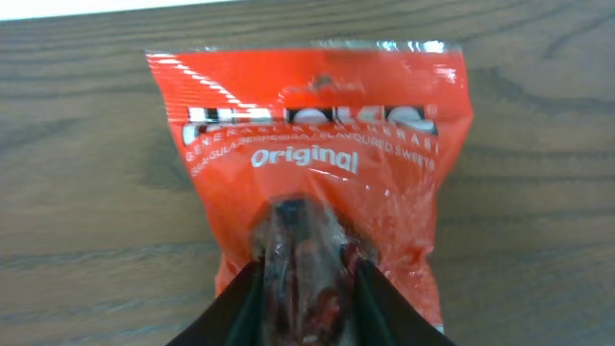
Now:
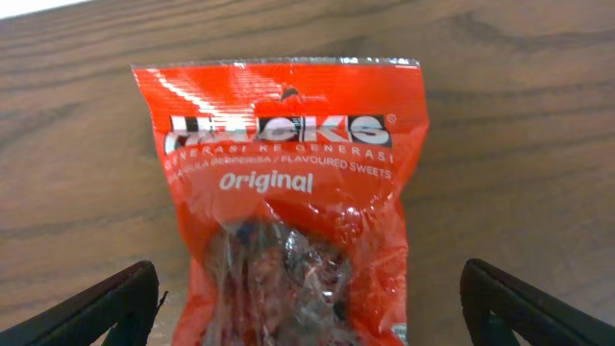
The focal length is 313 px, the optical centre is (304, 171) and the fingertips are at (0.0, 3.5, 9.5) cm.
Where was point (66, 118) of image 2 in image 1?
[61, 134]
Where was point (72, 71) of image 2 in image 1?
[73, 84]
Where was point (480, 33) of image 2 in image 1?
[505, 89]
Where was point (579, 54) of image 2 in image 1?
[603, 120]
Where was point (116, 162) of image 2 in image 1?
[112, 190]
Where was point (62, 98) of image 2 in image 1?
[60, 112]
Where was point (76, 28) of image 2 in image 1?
[83, 39]
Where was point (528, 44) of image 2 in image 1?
[552, 105]
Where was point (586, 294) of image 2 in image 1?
out of view
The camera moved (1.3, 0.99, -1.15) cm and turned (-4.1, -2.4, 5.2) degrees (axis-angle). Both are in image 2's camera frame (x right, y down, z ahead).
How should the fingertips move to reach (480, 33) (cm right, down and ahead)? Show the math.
Same point in image 1: (505, 89)
Lens distortion: small
Without the rotation = (505, 89) rotated by (4.1, 2.4, -5.2) degrees = (519, 42)
Shift in x = 519 - 480 = 39 px
Pixels from centre = 519 - 304 = 215 px
Depth = (focal length * move right - pixels from centre * move ahead) / shift = (313 * 1.3 - 215 * (-1.15)) / 39 = (406.9 - (-247.25)) / 39 = 654.15 / 39 = 16.8 cm
Right of the camera: about 9.6 cm
Down from the camera: about -7.5 cm
From the fingertips = (right, down, depth) - fingertips = (9.6, -7.5, 16.8) - (0.0, 3.5, 9.5) = (9.6, -11.0, 7.3) cm
Between the fingers? no
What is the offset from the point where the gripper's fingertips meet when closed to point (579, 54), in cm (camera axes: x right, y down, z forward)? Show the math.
Same point in image 1: (603, 120)
Lens distortion: small
Without the rotation = (603, 120) rotated by (4.1, 2.4, -5.2) degrees = (628, 65)
Shift in x = 628 - 579 = 49 px
Pixels from centre = 628 - 304 = 324 px
Depth = (focal length * move right - pixels from centre * move ahead) / shift = (313 * 1.3 - 324 * (-1.15)) / 49 = (406.9 - (-372.6)) / 49 = 779.5 / 49 = 15.9 cm
Right of the camera: about 14.2 cm
Down from the camera: about -6.0 cm
From the fingertips = (right, down, depth) - fingertips = (14.2, -6.0, 15.9) - (0.0, 3.5, 9.5) = (14.2, -9.5, 6.4) cm
Between the fingers? no
